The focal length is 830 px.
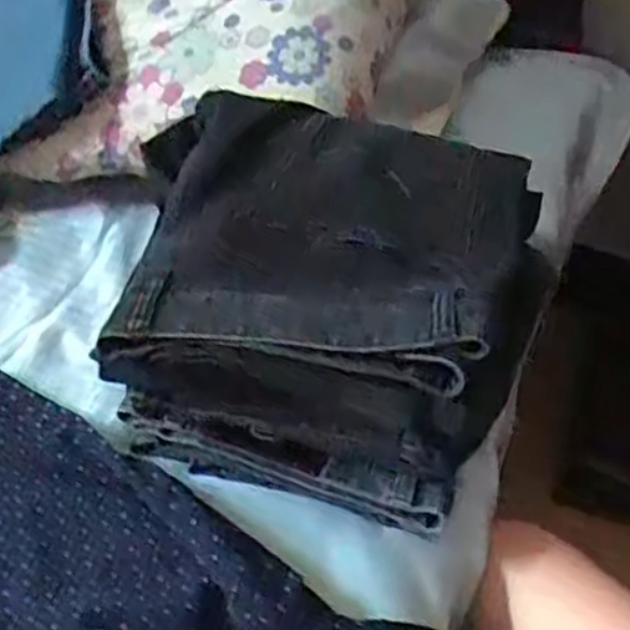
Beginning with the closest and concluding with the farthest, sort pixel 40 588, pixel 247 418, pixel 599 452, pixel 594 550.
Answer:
pixel 40 588, pixel 247 418, pixel 599 452, pixel 594 550

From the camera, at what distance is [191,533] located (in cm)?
48.1

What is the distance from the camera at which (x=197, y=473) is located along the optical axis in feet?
1.768

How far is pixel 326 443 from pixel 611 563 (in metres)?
0.776

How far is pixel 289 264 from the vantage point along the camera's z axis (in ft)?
2.049

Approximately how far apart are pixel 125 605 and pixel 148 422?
4.98 inches

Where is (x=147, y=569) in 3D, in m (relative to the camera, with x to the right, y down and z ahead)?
(-0.096, 0.146, 0.477)

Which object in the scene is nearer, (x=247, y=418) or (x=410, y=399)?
(x=410, y=399)

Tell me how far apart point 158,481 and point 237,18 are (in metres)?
0.391

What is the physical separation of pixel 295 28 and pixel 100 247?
0.251 m

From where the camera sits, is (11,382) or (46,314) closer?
(11,382)

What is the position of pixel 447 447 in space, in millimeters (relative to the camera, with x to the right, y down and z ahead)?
(79, 79, 507)

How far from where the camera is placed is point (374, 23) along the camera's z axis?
2.296 feet

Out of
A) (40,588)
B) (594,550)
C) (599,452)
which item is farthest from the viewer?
(594,550)

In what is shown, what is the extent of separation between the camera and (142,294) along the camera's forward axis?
0.506m

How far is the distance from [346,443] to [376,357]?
0.260 feet

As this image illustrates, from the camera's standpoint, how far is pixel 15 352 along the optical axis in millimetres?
624

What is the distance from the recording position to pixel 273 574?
471 mm

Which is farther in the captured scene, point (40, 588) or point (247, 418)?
point (247, 418)

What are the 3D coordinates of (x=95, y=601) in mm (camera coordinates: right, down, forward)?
(-124, 161, 466)

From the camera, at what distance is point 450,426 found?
0.497m

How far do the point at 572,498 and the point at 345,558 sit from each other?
66.6cm

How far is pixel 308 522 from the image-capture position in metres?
0.514
